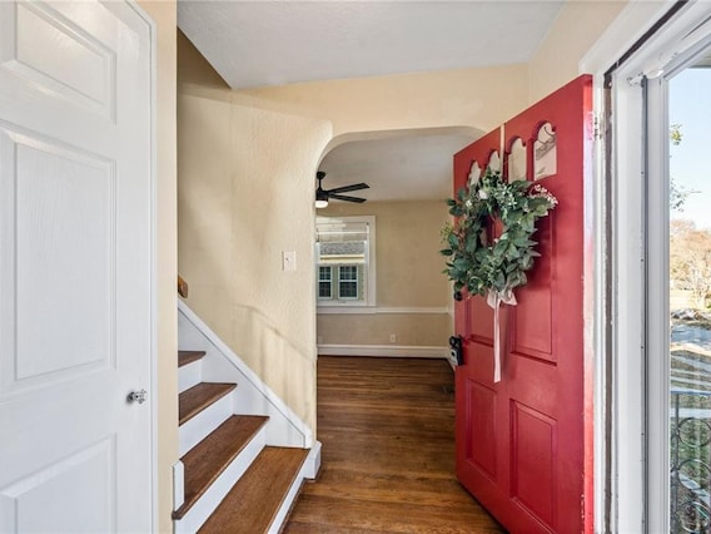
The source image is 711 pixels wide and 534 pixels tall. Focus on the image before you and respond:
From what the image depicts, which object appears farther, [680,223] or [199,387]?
[199,387]

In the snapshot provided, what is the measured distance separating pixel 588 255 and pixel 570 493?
37.6 inches

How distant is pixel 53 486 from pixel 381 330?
495 cm

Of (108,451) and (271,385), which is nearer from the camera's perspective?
(108,451)

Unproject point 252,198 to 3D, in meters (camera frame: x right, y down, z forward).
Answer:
(-0.69, -0.45, 2.24)

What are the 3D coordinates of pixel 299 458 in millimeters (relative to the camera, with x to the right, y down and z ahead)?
(-346, 1176, 2082)

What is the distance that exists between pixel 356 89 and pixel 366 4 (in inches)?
24.5

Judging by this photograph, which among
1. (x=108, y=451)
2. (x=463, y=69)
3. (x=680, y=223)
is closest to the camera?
(x=108, y=451)

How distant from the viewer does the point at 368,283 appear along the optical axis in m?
5.69

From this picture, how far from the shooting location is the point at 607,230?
131 cm

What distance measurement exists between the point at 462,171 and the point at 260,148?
51.2 inches

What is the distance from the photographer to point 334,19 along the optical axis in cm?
163

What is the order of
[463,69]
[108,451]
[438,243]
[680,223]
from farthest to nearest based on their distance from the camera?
[438,243]
[463,69]
[680,223]
[108,451]

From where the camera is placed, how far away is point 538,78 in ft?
6.08

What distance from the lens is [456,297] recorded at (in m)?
2.04

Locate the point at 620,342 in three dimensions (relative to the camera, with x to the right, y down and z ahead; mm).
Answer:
(982, 282, 1284)

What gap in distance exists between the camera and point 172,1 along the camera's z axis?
1308mm

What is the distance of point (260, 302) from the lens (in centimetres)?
225

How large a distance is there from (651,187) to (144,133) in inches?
71.4

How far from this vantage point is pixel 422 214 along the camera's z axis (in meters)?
5.55

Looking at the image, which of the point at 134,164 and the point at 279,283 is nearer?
the point at 134,164

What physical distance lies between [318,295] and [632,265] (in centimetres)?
484

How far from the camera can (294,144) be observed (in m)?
2.20
